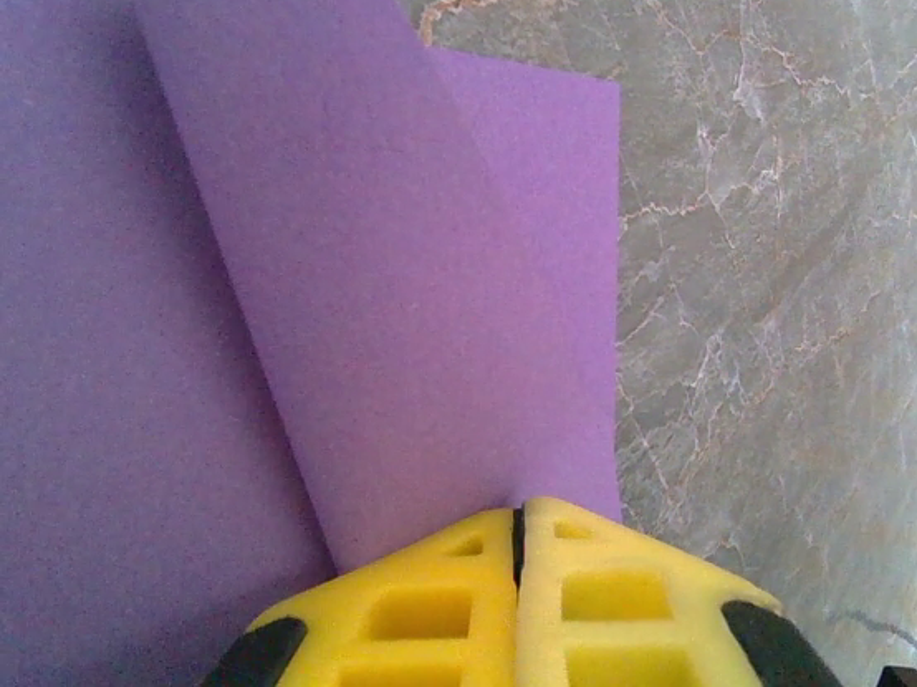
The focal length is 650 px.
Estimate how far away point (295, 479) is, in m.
0.072
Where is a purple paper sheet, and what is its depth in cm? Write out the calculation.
Pixel: (436, 396)
Opposite edges: (223, 257), (486, 163)
Size in pixels = √((486 − 223)² + (257 − 163)²) = 279 px
Actual size ≈ 3.2 cm
Depth = focal length × actual size ÷ size in pixels = 650 × 3.2 ÷ 279 = 7.5 cm
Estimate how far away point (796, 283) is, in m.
0.165
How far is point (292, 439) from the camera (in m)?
0.070
